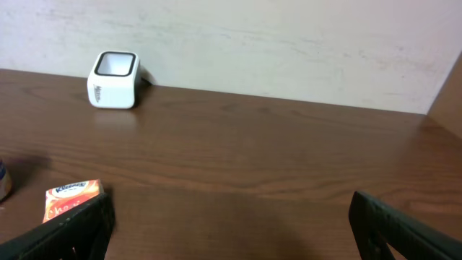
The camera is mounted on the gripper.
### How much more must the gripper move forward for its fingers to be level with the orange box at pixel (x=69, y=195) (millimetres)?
124

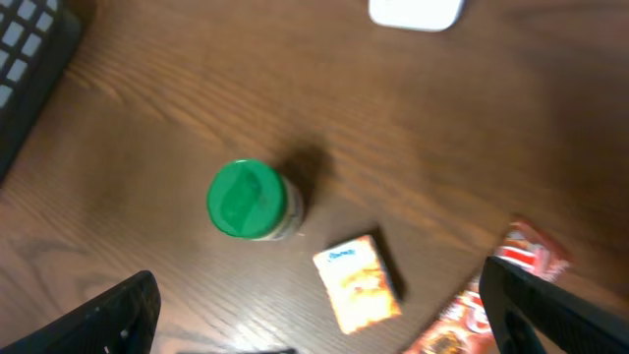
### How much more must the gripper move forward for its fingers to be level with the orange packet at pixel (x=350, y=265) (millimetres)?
151

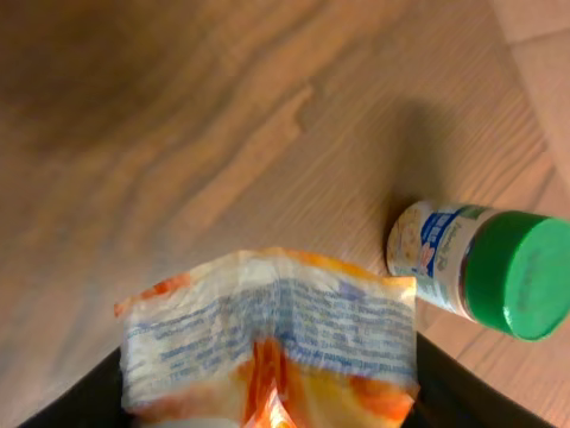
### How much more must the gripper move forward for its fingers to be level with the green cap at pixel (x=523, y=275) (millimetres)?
96

